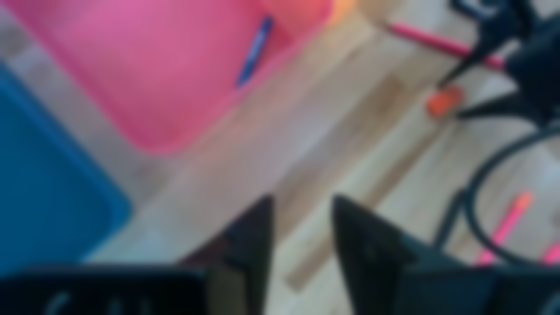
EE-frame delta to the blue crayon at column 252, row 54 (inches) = left by 1, up by 2, forward by 7
